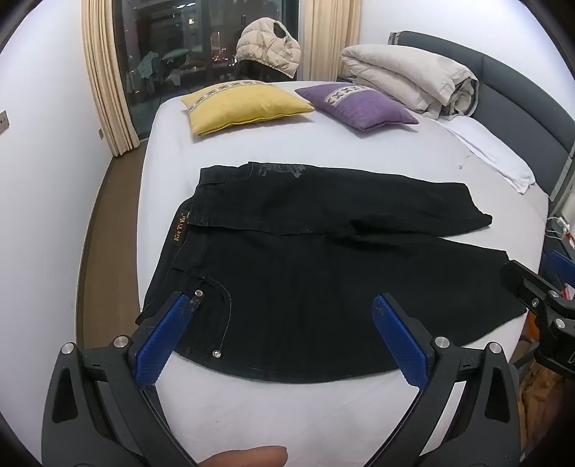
What's the range from the camera to the spot at pixel (300, 242)?
About 15.8 inches.

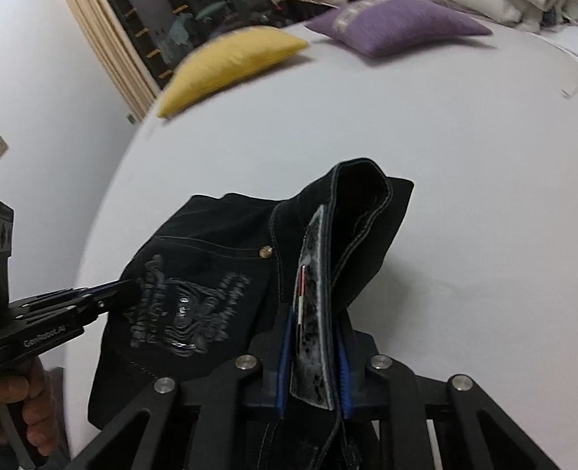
What's the range from the camera to the spot at pixel (525, 291)?
About 7.6 inches.

